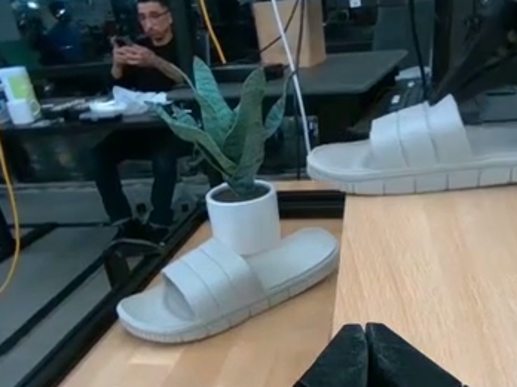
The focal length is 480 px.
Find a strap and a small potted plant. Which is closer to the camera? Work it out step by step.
Strap: pixel (216, 280), depth ≈ 49.3 cm
Small potted plant: pixel (229, 137), depth ≈ 58.9 cm
Compare the depths: 49.3 < 58.9
Closer to the camera: strap
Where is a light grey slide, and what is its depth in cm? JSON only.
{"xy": [424, 153], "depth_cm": 38.7}
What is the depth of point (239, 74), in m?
1.134
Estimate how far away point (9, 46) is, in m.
3.321
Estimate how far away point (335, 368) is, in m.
0.079
